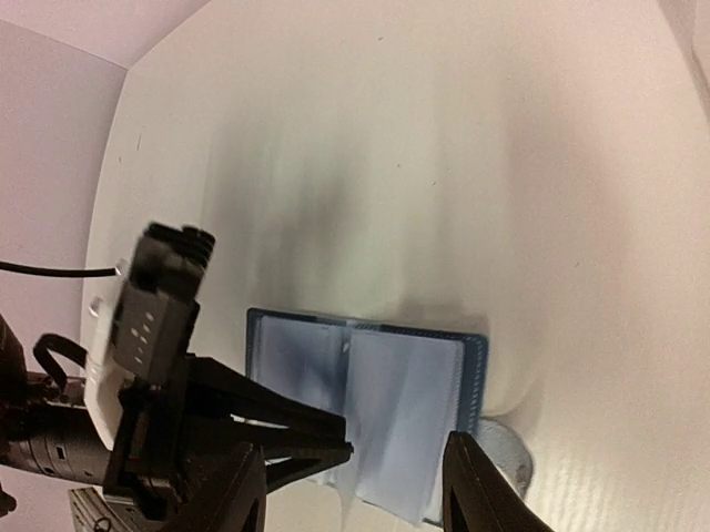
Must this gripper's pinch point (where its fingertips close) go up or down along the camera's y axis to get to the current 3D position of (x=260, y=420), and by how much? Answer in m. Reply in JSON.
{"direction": "down", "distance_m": 0.024}

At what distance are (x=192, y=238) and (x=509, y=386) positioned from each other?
0.153m

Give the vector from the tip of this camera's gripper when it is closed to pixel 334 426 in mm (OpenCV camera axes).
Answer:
(-6, 29, 90)

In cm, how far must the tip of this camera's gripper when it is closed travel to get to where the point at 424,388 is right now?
10.1

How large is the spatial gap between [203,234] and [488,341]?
137 millimetres

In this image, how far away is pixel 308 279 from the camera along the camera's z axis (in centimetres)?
23.9

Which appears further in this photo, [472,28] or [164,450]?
[472,28]

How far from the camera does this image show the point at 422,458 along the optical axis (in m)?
0.179

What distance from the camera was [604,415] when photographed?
0.449 feet

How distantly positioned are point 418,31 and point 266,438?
0.256 metres

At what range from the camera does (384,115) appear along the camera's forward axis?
22.4 centimetres

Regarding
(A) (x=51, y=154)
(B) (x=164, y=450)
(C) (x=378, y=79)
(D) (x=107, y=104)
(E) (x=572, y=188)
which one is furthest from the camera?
(D) (x=107, y=104)

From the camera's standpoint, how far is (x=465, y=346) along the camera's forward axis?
0.179 m

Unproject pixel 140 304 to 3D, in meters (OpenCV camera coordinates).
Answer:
(-0.064, 0.012, 0.105)

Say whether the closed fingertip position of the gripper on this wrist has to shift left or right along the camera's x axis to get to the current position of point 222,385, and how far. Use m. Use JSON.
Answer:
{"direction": "left", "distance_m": 0.060}

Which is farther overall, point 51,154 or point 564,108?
point 51,154

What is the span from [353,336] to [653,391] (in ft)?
0.524

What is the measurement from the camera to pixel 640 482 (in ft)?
0.392

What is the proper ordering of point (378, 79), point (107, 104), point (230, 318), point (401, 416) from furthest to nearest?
point (107, 104) > point (230, 318) > point (378, 79) > point (401, 416)

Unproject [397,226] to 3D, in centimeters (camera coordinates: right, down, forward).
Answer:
(2.8, -2.2, 20.9)

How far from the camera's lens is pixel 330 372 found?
21.5 centimetres

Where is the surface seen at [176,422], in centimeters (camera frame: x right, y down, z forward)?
(-7.5, 6.9, 14.7)

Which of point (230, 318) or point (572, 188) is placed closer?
point (572, 188)

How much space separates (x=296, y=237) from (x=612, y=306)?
0.190 metres

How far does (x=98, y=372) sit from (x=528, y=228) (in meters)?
0.204

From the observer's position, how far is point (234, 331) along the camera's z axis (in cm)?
27.2

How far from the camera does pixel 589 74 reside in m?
0.155
